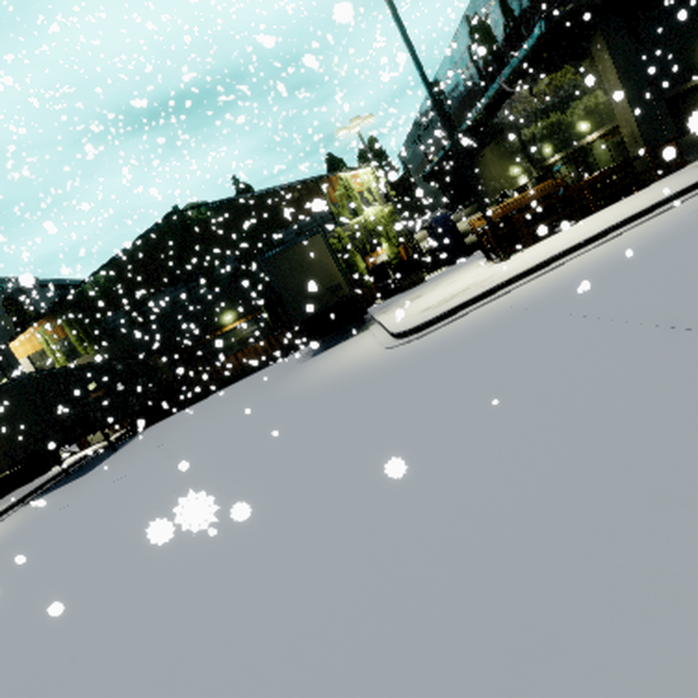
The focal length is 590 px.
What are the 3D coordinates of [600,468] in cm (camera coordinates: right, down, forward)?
(185, 88, 410)

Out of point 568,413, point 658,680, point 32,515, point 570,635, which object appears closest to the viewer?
point 658,680

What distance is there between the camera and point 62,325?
3848 cm

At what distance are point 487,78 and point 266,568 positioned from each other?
31.7 meters

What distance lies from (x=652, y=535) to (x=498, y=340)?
6977 millimetres

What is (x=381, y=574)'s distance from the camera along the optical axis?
439 cm

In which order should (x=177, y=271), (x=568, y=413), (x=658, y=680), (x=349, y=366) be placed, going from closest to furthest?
(x=658, y=680) → (x=568, y=413) → (x=349, y=366) → (x=177, y=271)

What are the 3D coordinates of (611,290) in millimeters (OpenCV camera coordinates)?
(4286, -949, 9193)

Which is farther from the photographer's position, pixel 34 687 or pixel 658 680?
pixel 34 687

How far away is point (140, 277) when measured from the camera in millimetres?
35216

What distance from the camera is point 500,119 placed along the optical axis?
1295 inches

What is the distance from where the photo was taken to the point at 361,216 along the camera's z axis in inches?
1486

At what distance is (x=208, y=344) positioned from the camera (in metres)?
38.9

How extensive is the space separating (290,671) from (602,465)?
2573mm

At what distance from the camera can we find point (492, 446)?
5575 millimetres

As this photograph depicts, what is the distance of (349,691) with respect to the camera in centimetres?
330

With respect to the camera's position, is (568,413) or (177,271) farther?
(177,271)

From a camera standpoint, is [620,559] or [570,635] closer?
[570,635]

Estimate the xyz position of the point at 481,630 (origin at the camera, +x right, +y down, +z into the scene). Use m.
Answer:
(0.75, 1.58, 3.18)

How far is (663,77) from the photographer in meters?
20.5

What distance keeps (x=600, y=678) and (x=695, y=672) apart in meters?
0.41

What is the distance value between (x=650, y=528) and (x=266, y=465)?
7436 millimetres

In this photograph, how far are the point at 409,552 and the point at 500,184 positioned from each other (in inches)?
1448
